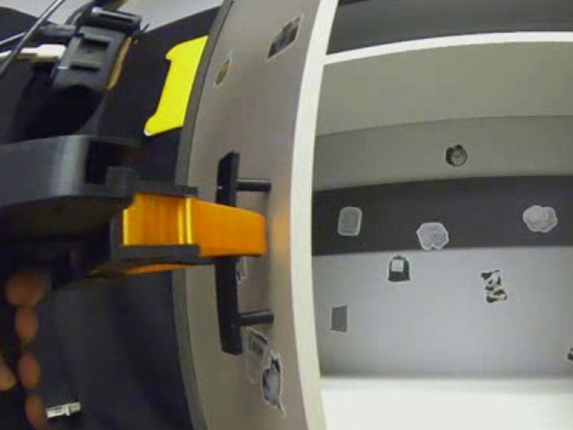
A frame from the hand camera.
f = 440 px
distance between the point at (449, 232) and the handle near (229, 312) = 17 in.
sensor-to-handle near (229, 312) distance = 12 in.
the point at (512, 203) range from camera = 22 in.
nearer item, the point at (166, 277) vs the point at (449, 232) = The point at (449, 232).
